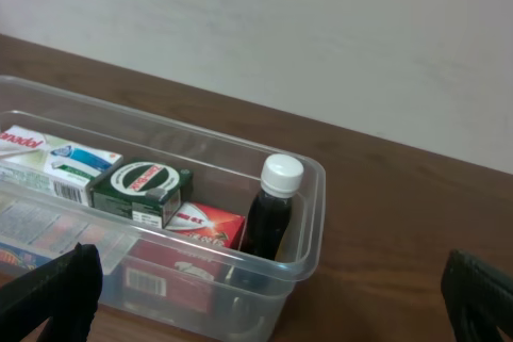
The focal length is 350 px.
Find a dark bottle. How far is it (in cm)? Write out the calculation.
Position in the image: (268, 217)
Opposite edges: (254, 200), (291, 211)
Size in the image = √((291 − 254)² + (211 − 200)²) = 39 px
True size ≈ 2.9 cm
Depth = focal length × true size ÷ size in the image = 350 × 2.9 ÷ 39 = 26.0 cm
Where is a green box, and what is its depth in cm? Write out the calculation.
Position in the image: (143, 193)
Opposite edges: (104, 179), (182, 201)
Size in the image = √((182 − 104)² + (201 − 179)²) = 81 px
True size ≈ 6.6 cm
Depth = focal length × true size ÷ size in the image = 350 × 6.6 ÷ 81 = 28.5 cm
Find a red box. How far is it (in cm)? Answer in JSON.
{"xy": [179, 285], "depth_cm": 22.3}
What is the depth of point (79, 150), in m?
0.302
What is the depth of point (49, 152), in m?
0.296
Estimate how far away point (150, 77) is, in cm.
63.3
